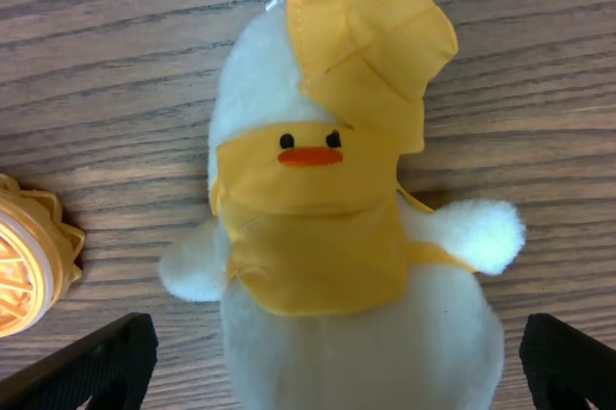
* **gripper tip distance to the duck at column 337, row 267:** 2.7 centimeters
